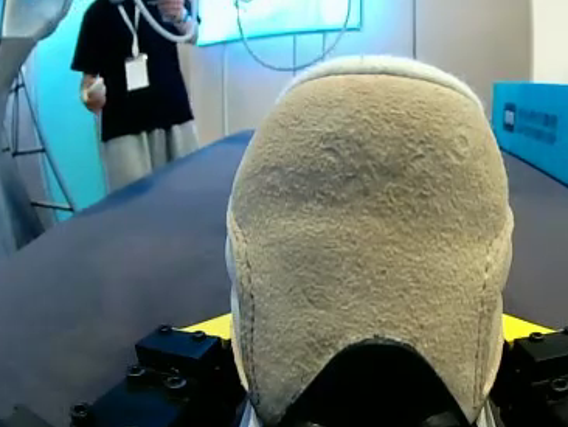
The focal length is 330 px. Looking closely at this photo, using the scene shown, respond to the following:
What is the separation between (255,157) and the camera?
87mm

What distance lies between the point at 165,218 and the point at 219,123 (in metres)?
1.85

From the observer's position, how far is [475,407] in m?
0.07

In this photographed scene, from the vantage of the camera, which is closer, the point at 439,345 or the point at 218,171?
the point at 439,345

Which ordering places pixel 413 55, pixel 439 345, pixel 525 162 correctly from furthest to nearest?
pixel 413 55
pixel 525 162
pixel 439 345

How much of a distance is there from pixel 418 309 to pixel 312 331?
0.03 metres

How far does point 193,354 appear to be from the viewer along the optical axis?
0.08m

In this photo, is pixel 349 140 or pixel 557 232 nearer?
pixel 349 140

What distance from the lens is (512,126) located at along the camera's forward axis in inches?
18.71

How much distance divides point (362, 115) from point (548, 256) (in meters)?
0.21

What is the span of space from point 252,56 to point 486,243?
1977mm

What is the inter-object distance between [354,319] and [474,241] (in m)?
0.04

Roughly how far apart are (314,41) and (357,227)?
72.34 inches

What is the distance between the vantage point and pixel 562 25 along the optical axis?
1048 millimetres

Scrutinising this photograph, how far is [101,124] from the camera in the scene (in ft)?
3.17

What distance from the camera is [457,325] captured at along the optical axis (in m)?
0.07

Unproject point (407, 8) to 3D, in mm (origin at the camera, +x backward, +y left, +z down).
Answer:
(-1557, -664, -1220)

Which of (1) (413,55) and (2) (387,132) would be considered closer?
(2) (387,132)

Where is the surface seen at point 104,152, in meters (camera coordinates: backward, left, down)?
(-1.011, 0.642, -0.191)

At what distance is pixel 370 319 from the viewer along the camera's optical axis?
0.235ft

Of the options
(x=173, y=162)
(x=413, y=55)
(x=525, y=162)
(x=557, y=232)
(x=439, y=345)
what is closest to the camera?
(x=439, y=345)

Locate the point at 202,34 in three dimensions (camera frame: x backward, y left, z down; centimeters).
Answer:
(-182.3, 58.1, -109.6)

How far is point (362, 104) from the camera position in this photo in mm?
73
